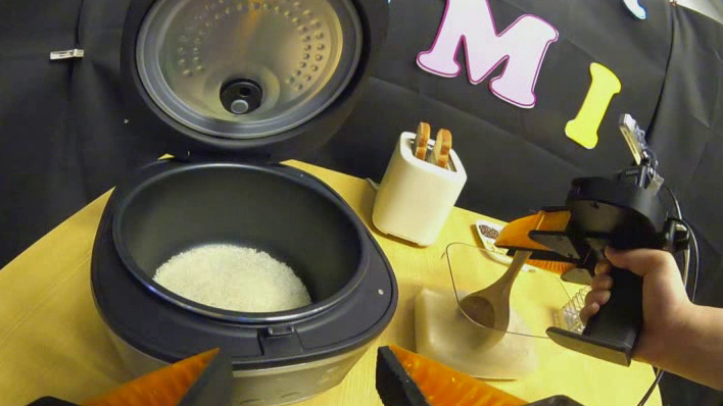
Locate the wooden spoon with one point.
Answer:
(494, 300)

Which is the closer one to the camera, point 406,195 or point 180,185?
point 180,185

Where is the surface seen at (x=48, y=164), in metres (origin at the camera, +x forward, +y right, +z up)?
(0.559, -0.814, 0.122)

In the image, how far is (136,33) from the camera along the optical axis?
180 mm

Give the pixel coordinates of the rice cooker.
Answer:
(244, 311)

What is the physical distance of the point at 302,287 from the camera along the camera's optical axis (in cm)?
34.0

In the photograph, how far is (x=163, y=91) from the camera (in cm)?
24.3

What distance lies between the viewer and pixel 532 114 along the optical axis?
0.799m

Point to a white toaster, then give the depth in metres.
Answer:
(418, 194), 0.551 metres

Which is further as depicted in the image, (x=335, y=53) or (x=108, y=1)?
(x=108, y=1)

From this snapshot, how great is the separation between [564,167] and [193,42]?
3.343 feet

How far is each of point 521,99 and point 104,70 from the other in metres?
1.122

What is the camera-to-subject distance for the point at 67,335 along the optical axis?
0.196m

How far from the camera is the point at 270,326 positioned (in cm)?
16.7

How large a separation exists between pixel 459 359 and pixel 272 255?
264 millimetres

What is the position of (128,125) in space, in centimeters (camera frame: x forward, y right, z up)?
(69.9, -62.4, 24.6)

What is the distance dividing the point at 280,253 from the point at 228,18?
0.288 meters

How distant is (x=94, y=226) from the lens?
0.344m

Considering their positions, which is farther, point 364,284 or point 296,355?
point 364,284

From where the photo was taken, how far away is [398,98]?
2.563 feet
